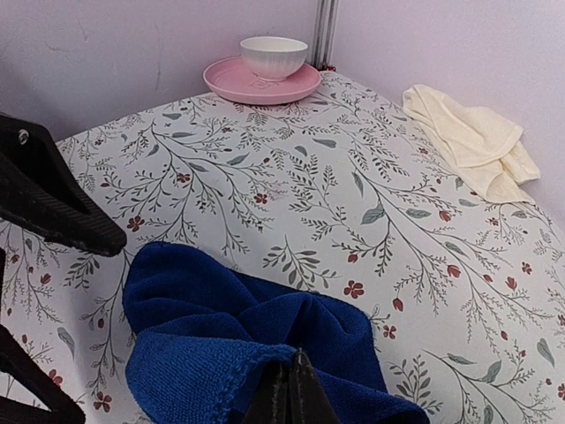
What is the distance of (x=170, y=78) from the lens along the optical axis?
1.572 feet

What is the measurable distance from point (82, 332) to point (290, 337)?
161 millimetres

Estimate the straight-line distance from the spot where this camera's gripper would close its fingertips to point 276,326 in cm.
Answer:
8.9

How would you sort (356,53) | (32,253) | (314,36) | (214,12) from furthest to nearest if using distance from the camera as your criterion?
(314,36) → (356,53) → (214,12) → (32,253)

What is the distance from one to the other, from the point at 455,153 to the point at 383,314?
0.277 m

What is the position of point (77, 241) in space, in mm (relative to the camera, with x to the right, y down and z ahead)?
(-61, 9, 74)

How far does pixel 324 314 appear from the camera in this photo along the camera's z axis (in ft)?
0.644

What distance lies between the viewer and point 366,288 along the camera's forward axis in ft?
0.771

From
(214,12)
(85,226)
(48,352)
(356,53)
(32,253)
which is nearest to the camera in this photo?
(85,226)

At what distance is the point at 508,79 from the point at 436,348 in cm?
37.9

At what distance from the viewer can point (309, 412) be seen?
5.9cm

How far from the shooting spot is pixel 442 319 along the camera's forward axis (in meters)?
0.215

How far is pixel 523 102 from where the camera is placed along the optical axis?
314 millimetres

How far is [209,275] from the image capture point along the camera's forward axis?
219mm

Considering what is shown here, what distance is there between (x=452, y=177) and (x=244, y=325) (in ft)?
1.052

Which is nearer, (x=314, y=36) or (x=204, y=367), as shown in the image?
(x=204, y=367)

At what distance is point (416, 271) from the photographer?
0.815ft

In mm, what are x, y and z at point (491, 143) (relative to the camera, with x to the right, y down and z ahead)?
(286, -91, 341)

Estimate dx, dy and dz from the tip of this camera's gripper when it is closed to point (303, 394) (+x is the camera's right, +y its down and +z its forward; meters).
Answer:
(0.004, -0.006, -0.027)

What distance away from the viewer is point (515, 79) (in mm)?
312

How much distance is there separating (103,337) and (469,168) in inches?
17.74

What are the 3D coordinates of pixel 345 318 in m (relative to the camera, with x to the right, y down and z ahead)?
(0.045, 0.079, 0.206)

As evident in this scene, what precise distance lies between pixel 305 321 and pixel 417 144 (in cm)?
32.4

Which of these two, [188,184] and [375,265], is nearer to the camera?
[375,265]

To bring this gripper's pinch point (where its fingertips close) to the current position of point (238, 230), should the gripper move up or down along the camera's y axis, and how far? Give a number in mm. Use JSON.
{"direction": "up", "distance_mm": 33}

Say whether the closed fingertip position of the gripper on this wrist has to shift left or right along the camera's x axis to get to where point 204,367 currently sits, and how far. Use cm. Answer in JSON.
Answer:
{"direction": "left", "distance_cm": 2.6}
